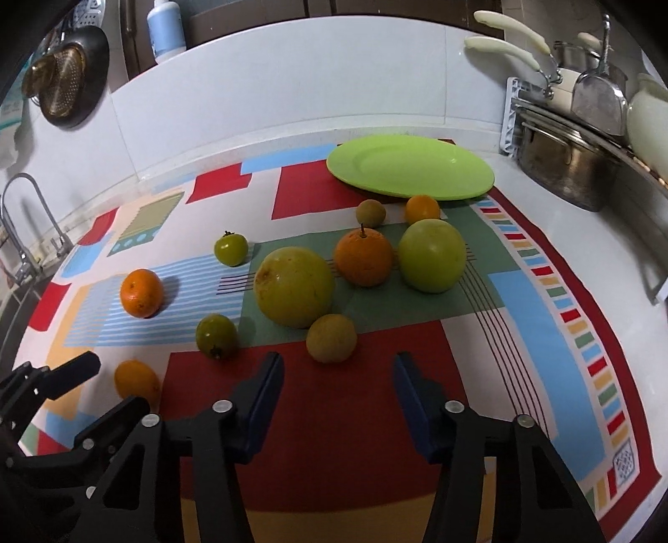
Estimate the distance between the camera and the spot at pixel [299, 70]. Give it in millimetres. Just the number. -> 289
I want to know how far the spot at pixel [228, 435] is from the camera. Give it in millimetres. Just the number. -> 65
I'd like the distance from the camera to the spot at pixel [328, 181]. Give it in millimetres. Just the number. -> 307
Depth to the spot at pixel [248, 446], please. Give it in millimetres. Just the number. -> 63
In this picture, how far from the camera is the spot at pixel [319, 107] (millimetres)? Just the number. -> 342
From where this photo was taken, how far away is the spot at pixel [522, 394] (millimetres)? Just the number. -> 113
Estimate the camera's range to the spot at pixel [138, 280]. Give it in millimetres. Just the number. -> 164
